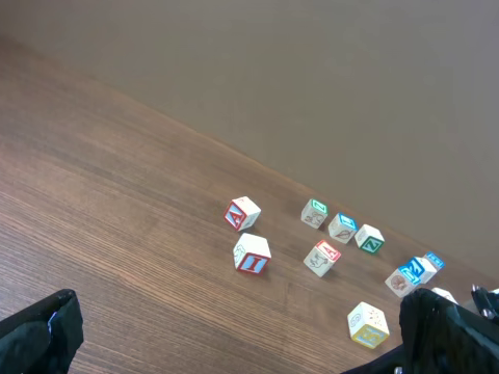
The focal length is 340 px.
If the cream cube located at column 367, row 323 stays put and the red-numbered cube located at column 242, row 212 is nudged so they touch, which way is the red-numbered cube located at column 242, row 212 nudged, right or left, as the camera sees it?
Answer:
right
Splitting the image with a vertical line between the red-numbered cube located at column 242, row 212 and the cream cube located at column 367, row 323, is the red-numbered cube located at column 242, row 212 in the right or left part?
Answer:
left
Sorting by position in the frame with the highest in the image listed first, which of the cream cube located at column 367, row 323 or the red-numbered cube located at column 242, row 212 comes first?
Answer:
the red-numbered cube
